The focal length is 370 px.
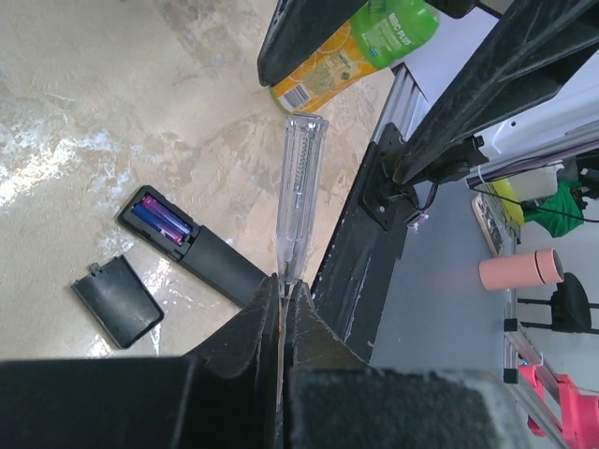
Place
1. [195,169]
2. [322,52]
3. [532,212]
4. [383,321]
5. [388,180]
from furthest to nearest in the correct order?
[532,212], [388,180], [383,321], [322,52], [195,169]

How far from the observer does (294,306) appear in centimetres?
11.1

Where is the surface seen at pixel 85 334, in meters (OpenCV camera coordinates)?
(-0.144, 0.070, 0.236)

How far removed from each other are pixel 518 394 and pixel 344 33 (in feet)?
2.471

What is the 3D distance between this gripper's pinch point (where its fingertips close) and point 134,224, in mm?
170

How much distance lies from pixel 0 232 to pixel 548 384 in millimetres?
1090

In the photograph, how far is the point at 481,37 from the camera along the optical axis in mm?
642

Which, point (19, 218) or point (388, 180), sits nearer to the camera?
point (19, 218)

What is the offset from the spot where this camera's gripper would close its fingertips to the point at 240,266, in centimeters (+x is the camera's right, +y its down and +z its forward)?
(-5.0, 1.0, 17.5)

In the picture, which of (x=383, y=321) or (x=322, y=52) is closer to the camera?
(x=322, y=52)

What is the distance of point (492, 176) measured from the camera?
0.820 m

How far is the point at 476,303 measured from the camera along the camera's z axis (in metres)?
0.703

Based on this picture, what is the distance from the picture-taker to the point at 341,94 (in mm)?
541

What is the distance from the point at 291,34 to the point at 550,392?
1093 millimetres

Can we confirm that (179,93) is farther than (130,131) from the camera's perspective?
Yes

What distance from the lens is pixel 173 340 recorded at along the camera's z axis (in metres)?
0.277

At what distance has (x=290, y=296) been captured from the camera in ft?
0.402

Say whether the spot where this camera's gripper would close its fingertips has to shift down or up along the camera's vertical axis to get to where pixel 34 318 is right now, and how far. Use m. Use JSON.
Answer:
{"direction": "down", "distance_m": 0.031}

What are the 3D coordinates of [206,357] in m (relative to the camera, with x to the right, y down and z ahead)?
(-0.020, 0.026, 0.072)

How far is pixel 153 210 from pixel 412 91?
2.037ft

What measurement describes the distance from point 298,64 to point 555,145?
73.7 cm

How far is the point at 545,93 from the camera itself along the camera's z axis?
133 mm

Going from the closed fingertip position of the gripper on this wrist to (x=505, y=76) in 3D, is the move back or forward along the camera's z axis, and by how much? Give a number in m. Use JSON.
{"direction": "back", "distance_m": 0.045}

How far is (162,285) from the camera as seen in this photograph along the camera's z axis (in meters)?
0.281

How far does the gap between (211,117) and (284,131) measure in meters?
0.098

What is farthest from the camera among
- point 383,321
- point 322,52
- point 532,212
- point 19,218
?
point 532,212

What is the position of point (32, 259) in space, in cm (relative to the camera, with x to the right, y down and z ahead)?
(-17.1, 2.0, 22.5)
